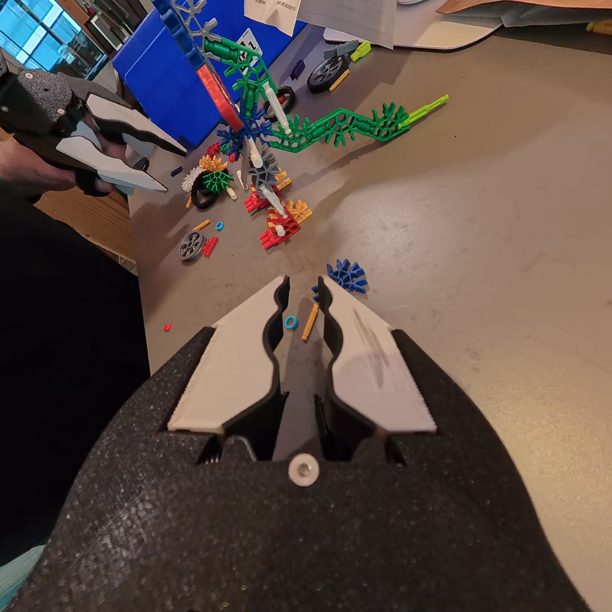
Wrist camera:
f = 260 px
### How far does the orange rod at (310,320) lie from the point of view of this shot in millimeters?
173 millimeters

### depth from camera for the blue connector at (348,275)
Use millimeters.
169 millimeters

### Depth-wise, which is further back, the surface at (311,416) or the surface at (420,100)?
the surface at (420,100)

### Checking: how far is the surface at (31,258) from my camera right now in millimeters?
238 millimeters

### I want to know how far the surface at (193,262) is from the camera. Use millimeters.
276 millimeters

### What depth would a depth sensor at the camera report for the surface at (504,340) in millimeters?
122 millimeters

